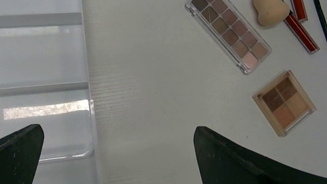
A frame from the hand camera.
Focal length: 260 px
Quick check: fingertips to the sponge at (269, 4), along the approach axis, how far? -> Around 231 mm.
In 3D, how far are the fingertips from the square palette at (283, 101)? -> Around 297 mm.
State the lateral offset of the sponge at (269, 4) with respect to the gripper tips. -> Right: 192 mm.
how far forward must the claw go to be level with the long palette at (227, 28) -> Around 218 mm.
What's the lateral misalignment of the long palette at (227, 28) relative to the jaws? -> Right: 141 mm.
